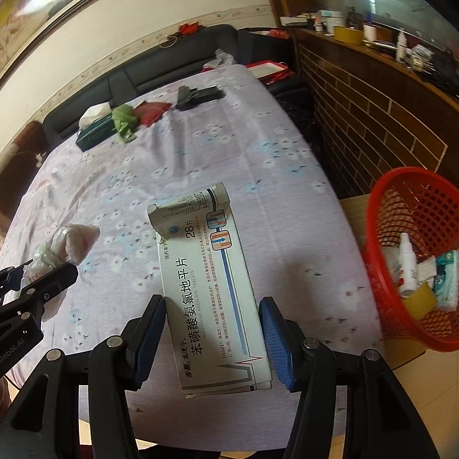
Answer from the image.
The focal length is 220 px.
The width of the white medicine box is 48 millimeters.
